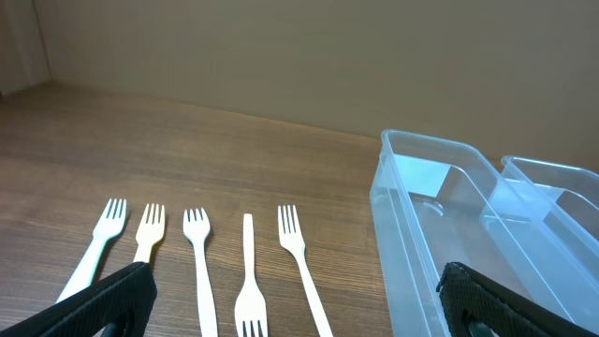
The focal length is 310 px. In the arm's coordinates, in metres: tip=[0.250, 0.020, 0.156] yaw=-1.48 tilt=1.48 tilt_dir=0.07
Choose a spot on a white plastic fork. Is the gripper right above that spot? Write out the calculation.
White plastic fork: at (110, 223)
Spot straight below the gripper: below the picture
Error right in the picture ~ -0.173 m
Error up in the picture ~ 0.176 m
Picture right, in the arm's axes = (cos(yaw), sin(yaw)) = (cos(-1.48), sin(-1.48)) = (0.091, -0.996)
Picture up, in the arm's axes = (-sin(yaw), cos(yaw)) = (0.996, 0.091)
Move = error right * picture right + error up * picture up = -0.173 * (0.091, -0.996) + 0.176 * (0.996, 0.091) = (0.160, 0.188) m
Goal = tip + move = (0.250, 0.020) + (0.160, 0.188) = (0.410, 0.208) m
Distance to move = sqrt(0.160**2 + 0.188**2) = 0.247 m
Lined up (within 0.02 m)? 0.247 >= 0.02, so no
